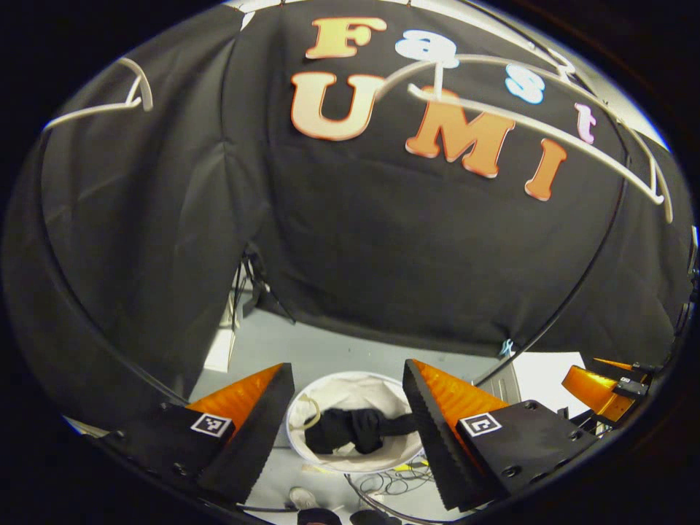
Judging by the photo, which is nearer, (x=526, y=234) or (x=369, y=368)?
(x=526, y=234)

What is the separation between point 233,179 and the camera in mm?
758

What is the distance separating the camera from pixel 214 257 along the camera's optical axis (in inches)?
32.14

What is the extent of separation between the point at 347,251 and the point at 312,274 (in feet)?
0.737

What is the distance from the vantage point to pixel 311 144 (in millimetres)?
692

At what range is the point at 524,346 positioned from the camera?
422 mm

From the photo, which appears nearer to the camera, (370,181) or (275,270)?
(370,181)

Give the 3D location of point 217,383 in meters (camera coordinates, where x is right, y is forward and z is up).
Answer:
(-0.581, 0.774, -0.603)

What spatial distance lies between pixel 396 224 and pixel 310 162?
409mm

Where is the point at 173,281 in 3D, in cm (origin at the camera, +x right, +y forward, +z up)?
(-60.8, 63.5, -7.4)

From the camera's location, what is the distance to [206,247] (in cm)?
76.3

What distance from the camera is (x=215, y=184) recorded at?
2.342 feet

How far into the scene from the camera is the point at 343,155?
0.707 m

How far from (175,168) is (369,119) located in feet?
2.089

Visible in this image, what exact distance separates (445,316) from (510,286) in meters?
0.381

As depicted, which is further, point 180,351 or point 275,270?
point 275,270

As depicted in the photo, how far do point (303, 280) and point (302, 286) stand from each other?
52 millimetres

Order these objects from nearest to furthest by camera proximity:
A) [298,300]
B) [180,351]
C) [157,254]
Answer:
1. [157,254]
2. [180,351]
3. [298,300]

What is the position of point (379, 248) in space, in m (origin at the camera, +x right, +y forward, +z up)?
(0.120, 0.939, 0.066)

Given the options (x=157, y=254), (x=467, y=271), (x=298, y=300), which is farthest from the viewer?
(x=298, y=300)

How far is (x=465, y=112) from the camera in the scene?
1.735ft

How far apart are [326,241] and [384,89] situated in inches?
27.53

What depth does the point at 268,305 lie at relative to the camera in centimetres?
114.6
